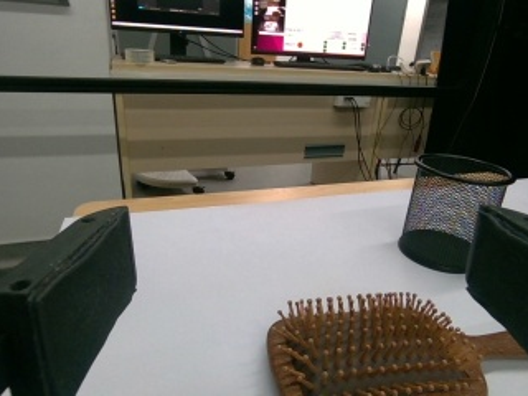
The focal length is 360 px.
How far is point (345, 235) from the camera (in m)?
0.415
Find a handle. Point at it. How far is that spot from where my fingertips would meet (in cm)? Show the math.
Where the fingertips would meet: pixel (292, 221), depth ~ 11.4 cm
Handle: pixel (497, 345), depth ~ 25.0 cm
Ahead = object depth - fingertip depth = 25.0 - 11.4 = 13.6 cm
Right of the fingertips ~ 15.7 cm
Down from the fingertips ~ 9.7 cm
Distance = sqrt(ahead**2 + right**2 + down**2) = sqrt(13.6**2 + 15.7**2 + 9.7**2) = 22.9 cm
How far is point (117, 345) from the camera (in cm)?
24.5
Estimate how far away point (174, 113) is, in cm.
141.2
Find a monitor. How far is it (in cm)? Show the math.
Location: (306, 28)
Edges: (253, 30), (367, 30)
Span in pixels = 367 - 253 = 114 px
True span ~ 59.1 cm
Depth = focal length * true span / span in pixels = 360 * 59.1 / 114 = 186.6 cm
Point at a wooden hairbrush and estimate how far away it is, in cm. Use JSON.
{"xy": [370, 344], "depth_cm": 22.8}
